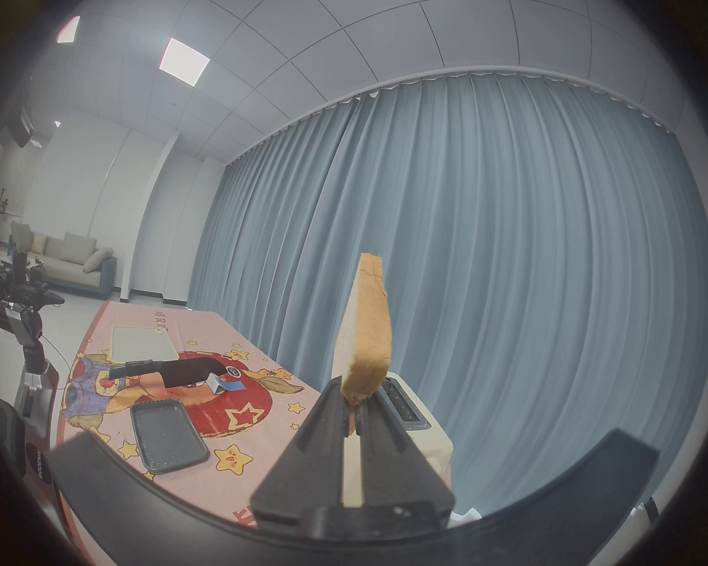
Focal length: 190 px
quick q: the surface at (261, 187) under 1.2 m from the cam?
No
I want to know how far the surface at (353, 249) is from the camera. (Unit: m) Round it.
About 1.11 m
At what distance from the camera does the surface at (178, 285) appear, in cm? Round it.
About 270 cm
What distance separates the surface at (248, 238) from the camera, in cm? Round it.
About 182 cm
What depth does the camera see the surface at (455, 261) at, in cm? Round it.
About 82 cm
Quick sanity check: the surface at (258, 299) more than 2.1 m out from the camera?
No
